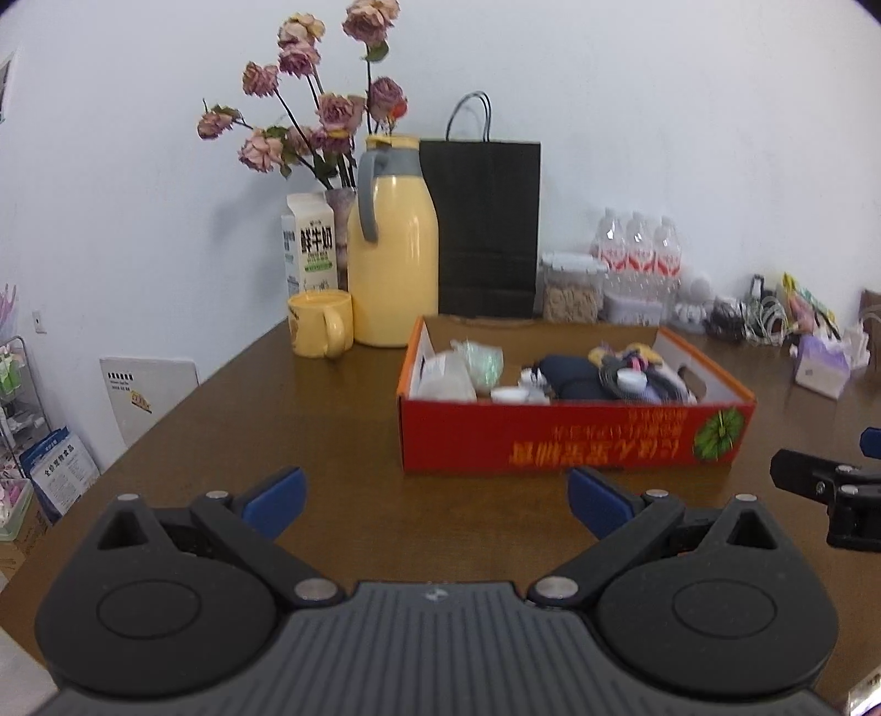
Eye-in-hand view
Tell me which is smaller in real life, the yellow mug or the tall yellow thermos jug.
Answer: yellow mug
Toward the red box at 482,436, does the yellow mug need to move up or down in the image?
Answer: down
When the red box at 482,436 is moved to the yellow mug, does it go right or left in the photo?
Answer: left
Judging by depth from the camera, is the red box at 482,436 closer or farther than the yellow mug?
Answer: closer
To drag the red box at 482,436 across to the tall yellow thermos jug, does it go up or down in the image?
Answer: up
